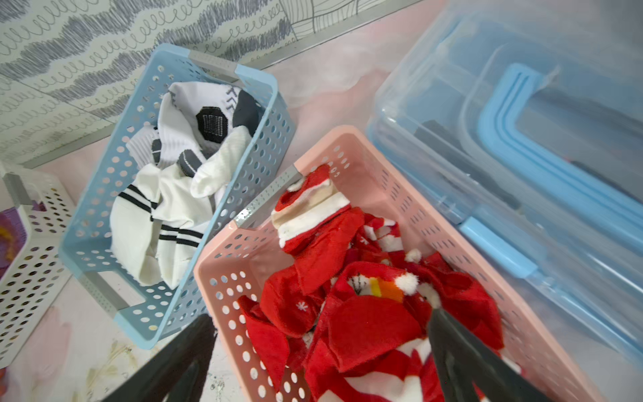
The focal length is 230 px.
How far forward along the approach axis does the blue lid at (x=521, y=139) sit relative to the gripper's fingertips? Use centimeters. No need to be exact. 7 centimeters
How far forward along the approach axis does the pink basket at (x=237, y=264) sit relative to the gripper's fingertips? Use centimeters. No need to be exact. 15 centimeters
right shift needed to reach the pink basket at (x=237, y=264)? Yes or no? No
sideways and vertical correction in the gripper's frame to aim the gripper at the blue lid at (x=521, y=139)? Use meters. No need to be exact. Right: 0.12 meters, up: 0.06 meters
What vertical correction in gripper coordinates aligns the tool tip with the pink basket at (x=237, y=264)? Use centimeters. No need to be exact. Down: 10 centimeters
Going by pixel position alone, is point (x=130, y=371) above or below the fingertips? Below
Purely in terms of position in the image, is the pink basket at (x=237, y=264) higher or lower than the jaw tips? Higher
